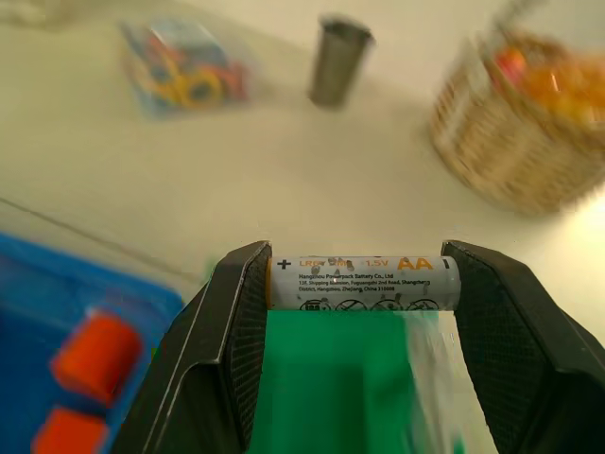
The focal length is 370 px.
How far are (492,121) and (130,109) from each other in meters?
0.340

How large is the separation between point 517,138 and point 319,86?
21.5 cm

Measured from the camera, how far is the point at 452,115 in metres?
0.386

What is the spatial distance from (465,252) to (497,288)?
0.059 ft

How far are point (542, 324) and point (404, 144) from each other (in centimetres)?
40.3

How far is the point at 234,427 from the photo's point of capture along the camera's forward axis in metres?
0.065

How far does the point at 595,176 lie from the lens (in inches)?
14.87

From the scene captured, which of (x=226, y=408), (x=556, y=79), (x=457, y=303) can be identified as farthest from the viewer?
(x=556, y=79)

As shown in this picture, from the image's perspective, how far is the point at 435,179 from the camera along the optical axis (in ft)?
1.342

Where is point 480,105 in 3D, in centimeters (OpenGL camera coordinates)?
(17.3, 11.5, -35.0)

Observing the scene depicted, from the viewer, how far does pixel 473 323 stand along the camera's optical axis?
0.082 m

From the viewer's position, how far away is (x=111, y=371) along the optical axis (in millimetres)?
174

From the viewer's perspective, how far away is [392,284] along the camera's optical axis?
9.1 centimetres

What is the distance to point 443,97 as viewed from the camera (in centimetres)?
41.2

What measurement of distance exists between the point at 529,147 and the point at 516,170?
2.8 cm

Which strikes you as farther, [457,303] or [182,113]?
[182,113]

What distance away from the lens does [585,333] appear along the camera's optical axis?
2.41 inches

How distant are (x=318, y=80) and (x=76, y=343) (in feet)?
1.193

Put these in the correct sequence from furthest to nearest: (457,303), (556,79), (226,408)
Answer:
(556,79), (457,303), (226,408)

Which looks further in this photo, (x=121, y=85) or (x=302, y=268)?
(x=121, y=85)

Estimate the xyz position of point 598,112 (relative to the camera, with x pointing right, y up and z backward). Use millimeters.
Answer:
(292, 111, -358)

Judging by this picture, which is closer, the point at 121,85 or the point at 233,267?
the point at 233,267

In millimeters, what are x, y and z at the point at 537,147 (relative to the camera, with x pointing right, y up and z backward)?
(226, 75, -349)
